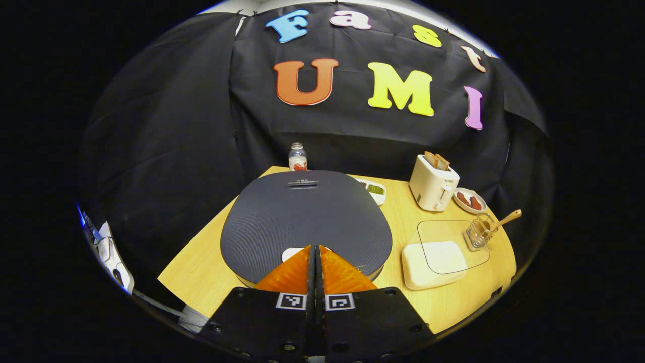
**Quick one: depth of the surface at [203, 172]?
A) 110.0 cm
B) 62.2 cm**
B

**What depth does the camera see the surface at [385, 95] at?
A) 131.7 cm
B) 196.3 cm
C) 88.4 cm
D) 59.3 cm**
D

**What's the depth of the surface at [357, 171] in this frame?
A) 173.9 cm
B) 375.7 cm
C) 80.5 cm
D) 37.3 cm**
C

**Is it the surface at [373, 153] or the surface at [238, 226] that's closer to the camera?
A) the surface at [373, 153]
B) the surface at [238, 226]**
B

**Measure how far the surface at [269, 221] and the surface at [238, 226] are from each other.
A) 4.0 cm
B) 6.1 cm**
A

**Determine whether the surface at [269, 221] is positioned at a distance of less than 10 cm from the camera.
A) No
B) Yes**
A

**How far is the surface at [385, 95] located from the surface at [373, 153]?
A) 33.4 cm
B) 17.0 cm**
A

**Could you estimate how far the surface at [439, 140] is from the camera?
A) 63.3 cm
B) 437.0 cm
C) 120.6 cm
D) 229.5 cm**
A

